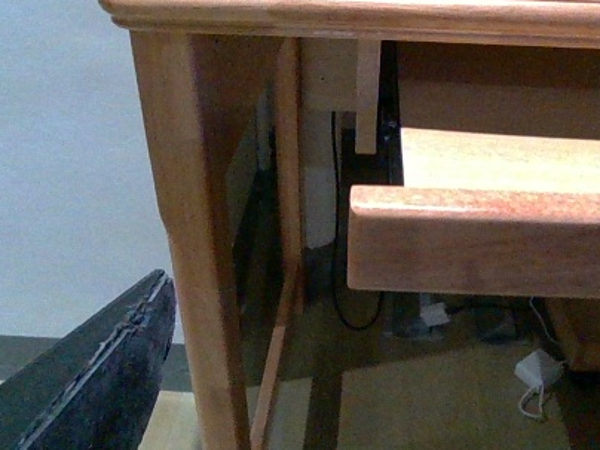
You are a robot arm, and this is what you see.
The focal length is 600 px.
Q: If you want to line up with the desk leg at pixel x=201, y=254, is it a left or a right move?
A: left
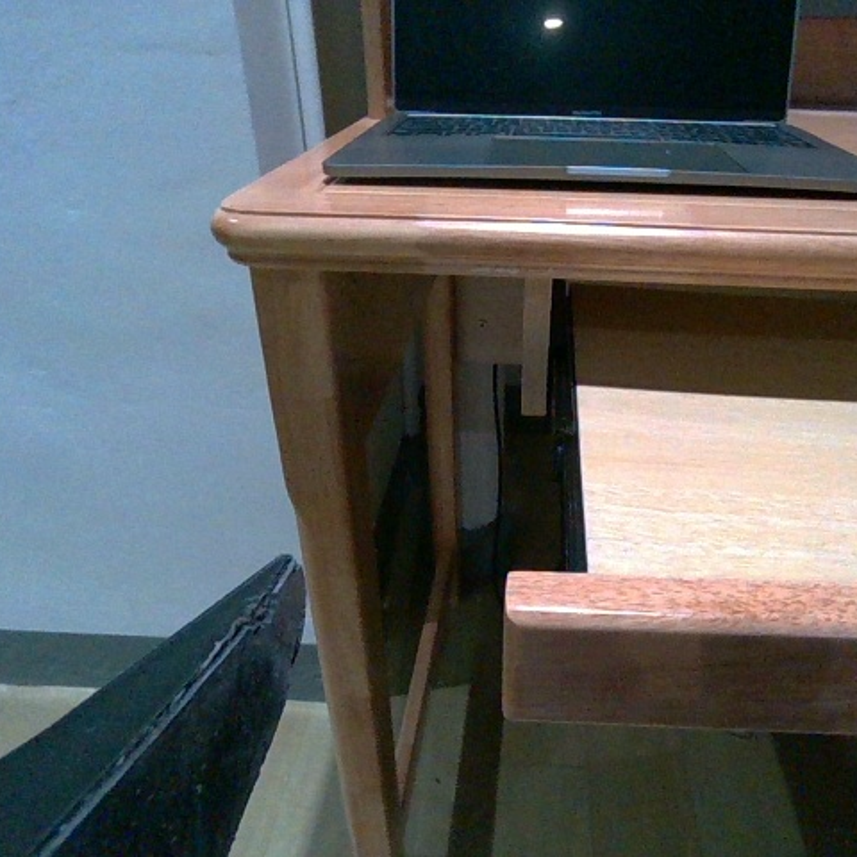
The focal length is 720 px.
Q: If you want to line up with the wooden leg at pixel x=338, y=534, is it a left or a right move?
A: left
